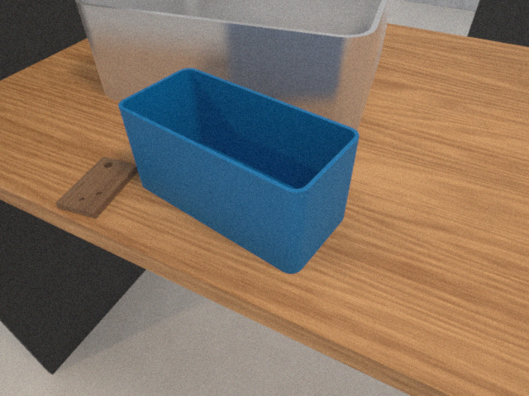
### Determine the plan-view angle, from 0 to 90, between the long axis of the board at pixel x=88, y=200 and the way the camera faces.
around 20°

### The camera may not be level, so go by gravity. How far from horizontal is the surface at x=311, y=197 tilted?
around 90°

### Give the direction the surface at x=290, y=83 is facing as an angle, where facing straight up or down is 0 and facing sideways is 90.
around 90°

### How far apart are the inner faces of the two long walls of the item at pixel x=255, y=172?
around 0.086 metres

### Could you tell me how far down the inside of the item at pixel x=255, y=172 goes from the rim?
around 0.090 metres

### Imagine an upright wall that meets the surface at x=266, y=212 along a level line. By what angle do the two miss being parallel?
around 0°

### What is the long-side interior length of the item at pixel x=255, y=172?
around 0.190 metres

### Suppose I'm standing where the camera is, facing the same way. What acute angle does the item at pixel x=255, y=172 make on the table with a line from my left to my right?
around 37°

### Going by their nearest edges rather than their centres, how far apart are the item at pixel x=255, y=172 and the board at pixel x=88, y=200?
around 0.013 metres

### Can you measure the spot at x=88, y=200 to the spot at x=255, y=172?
around 0.194 metres

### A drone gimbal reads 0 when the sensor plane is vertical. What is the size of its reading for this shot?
around 44°

